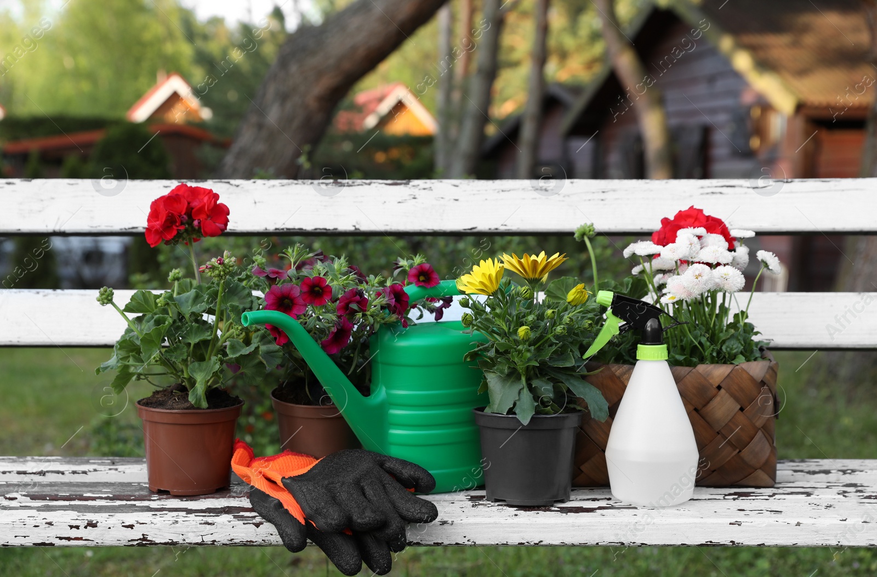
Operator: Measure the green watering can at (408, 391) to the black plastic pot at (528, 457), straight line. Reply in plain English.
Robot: 0.17 meters
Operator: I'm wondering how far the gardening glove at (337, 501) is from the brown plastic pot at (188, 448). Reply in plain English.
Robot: The distance is about 0.22 meters.
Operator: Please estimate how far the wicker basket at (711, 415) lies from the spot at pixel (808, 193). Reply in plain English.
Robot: They're about 0.47 meters apart.
